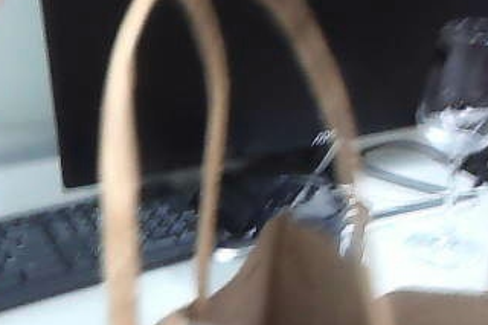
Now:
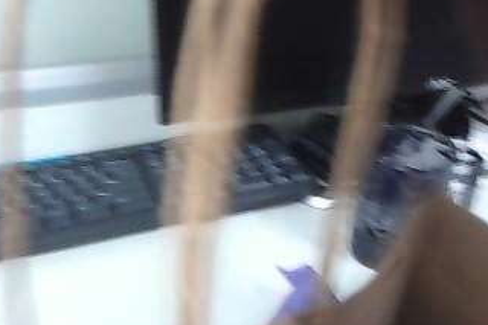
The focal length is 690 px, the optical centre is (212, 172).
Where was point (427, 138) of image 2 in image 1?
[320, 186]
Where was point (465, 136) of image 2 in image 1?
[351, 183]
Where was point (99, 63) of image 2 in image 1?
[0, 131]
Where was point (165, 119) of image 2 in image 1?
[67, 183]
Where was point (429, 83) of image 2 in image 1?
[319, 137]
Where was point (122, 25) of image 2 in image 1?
[22, 93]
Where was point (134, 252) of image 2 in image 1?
[47, 317]
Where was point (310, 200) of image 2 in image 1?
[215, 252]
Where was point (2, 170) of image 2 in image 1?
out of view
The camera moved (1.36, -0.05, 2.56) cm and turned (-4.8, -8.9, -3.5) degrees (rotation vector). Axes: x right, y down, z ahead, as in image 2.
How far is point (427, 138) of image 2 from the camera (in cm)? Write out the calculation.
In image 1: (320, 186)
Lens distortion: small
With the camera's turn undone = (320, 186) rotated by (4.8, 8.9, 3.5) degrees = (434, 138)
Parallax in x = 434 - 427 = 7 px, too small to triangulate
Depth by eye ≈ 57.7 cm
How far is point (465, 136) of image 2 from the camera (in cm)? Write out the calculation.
In image 1: (351, 183)
Lens distortion: small
With the camera's turn undone = (351, 183) rotated by (4.8, 8.9, 3.5) degrees = (468, 136)
Parallax in x = 468 - 465 = 3 px, too small to triangulate
Depth by eye ≈ 73.9 cm
